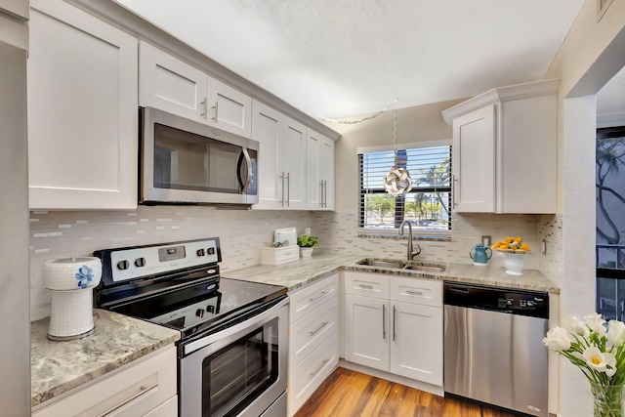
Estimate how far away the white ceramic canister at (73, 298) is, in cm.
109.6
